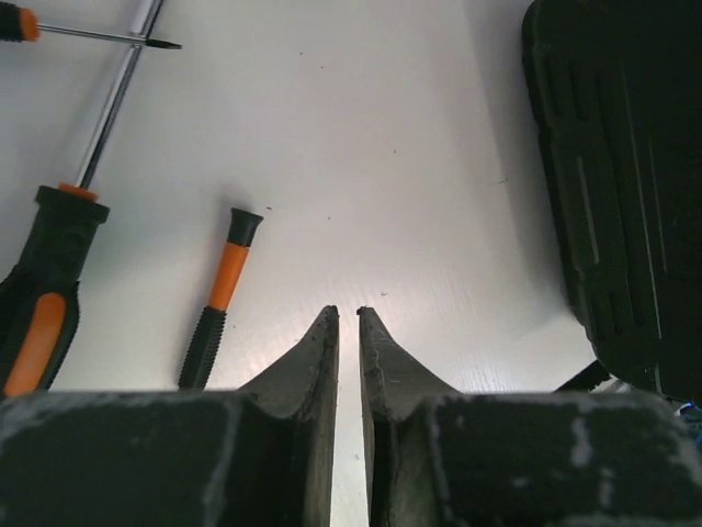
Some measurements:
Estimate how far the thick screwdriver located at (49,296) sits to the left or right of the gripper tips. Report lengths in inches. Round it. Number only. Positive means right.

-4

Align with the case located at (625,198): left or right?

right

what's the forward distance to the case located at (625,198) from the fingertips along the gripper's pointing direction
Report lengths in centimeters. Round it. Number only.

16

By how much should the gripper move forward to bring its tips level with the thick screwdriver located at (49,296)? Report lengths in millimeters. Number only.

11

